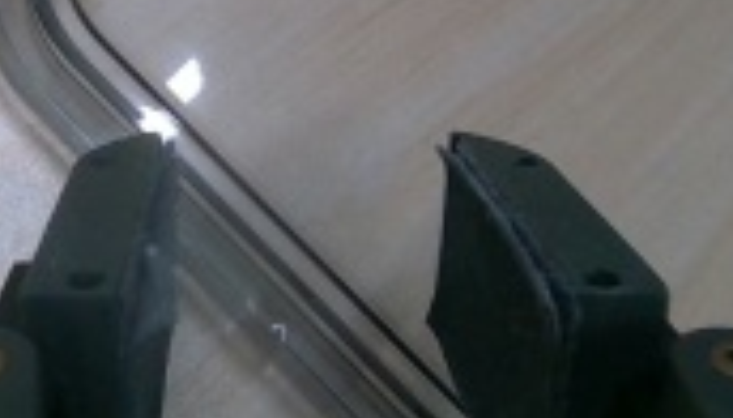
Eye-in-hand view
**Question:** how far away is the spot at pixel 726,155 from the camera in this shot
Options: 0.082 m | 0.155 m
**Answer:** 0.155 m

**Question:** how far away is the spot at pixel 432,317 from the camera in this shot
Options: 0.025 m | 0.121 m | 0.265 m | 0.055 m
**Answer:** 0.121 m

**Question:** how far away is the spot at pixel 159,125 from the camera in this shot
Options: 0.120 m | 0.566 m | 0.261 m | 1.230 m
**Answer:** 0.120 m

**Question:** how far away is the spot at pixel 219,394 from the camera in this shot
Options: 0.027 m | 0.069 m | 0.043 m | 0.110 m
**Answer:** 0.110 m

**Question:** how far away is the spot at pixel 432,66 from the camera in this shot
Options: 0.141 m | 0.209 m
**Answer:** 0.141 m

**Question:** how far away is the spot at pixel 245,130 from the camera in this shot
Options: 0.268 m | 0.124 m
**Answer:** 0.124 m

